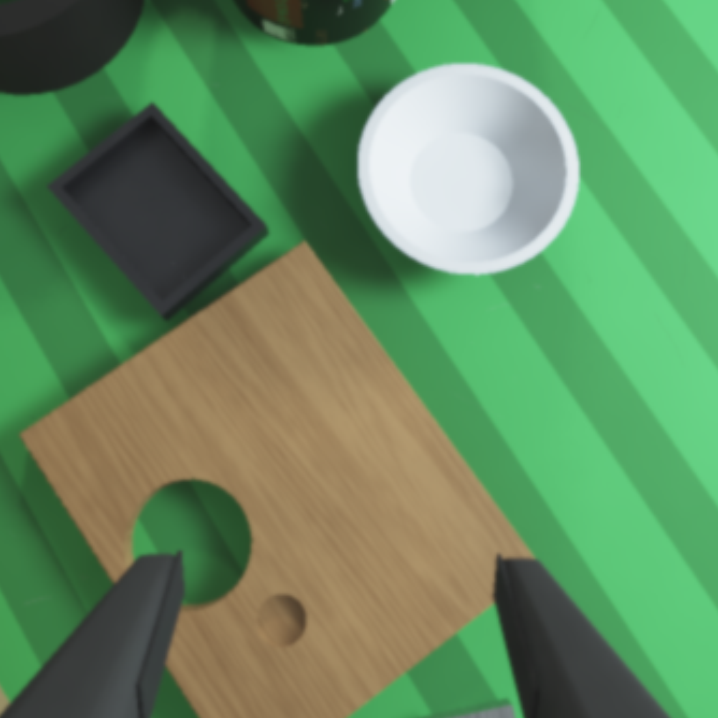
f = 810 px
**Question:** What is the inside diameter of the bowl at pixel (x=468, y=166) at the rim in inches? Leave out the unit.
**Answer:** 3.1

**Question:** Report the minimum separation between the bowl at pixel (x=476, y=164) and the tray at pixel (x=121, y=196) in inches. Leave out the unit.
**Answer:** 1.6

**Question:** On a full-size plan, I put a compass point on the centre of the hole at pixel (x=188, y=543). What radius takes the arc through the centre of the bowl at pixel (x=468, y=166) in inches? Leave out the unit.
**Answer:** 7.1

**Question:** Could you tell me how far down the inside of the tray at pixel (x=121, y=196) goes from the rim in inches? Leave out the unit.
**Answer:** 0.3

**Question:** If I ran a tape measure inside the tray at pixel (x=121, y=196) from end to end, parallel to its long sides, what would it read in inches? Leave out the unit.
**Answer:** 2.5

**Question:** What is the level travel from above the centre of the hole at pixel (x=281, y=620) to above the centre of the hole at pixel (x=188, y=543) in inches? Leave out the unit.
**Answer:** 1.7

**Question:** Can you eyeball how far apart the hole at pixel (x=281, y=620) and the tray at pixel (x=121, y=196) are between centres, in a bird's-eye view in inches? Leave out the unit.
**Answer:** 6.6

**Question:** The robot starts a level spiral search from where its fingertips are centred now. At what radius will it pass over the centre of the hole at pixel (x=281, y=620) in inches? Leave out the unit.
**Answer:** 1.7

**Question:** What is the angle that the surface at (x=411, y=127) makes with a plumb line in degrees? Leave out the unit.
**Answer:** 45

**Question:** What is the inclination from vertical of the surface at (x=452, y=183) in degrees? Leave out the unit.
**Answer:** 90

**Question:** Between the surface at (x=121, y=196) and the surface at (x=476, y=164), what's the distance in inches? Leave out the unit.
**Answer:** 5.8

